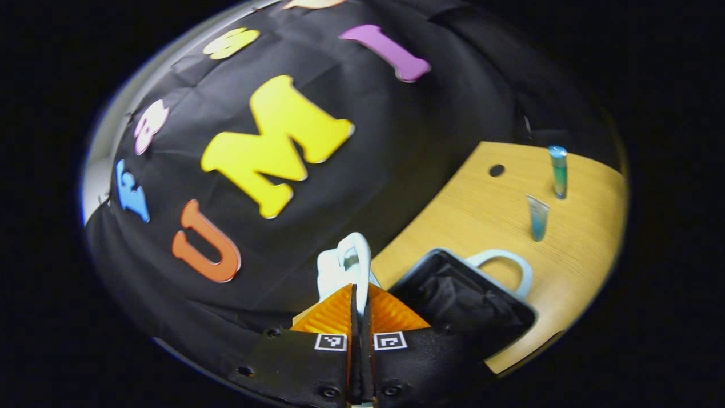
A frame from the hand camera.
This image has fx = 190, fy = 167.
How far does the camera sit from the curved handle at <507, 262>? A rough figure will do.
=> 25 cm
How far does the camera sit from the wooden table at <472, 209>? A rough figure will do.
=> 41 cm
How far does the camera sit from pixel <496, 126>? A rough figure will do.
=> 53 cm
How far does the camera sit from pixel <258, 275>? A rough figure will do.
=> 49 cm
How far does the camera sit from pixel <314, 155>? A rough figure will do.
=> 42 cm
How far does the camera sit from pixel <418, 304>? A rough figure will do.
=> 30 cm
Quick check: how far is the curved handle at <507, 262> from the wooden table at <472, 209>? A rough figure will do.
=> 20 cm
Between pixel <244, 243> and pixel <331, 83>, which is further from where the shot was taken?
=> pixel <244, 243>
